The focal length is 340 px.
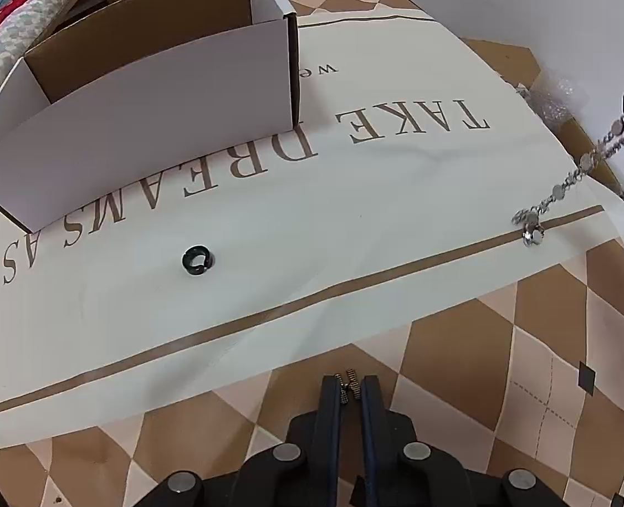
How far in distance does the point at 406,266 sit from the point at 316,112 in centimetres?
10.5

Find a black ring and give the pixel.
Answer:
[195,260]

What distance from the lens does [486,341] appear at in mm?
131

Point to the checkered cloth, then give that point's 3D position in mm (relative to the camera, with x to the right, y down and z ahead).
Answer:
[527,363], at (97, 48, 125)

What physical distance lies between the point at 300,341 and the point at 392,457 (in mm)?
67

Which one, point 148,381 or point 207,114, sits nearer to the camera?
point 148,381

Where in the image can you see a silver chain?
[569, 177]

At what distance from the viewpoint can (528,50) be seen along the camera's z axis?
0.599 meters

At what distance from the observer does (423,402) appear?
121 millimetres

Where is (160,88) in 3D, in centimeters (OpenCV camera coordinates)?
(-6.8, -7.4, 12.8)

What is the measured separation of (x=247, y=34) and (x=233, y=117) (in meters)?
0.048

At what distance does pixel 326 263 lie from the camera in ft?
0.482

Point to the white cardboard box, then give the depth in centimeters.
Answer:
(144, 141), 15.0 centimeters

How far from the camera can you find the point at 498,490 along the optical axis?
0.187 feet

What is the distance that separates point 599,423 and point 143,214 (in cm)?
25.9

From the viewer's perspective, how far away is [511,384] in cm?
12.2

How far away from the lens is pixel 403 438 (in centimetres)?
8.0

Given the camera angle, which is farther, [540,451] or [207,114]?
[207,114]

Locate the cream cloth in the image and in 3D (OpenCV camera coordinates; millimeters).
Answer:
(400,209), at (42, -22, 159)

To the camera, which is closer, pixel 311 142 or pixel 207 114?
pixel 207 114

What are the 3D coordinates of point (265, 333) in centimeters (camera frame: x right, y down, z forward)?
(-1.9, 3.2, 13.4)

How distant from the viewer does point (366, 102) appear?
19.2 cm
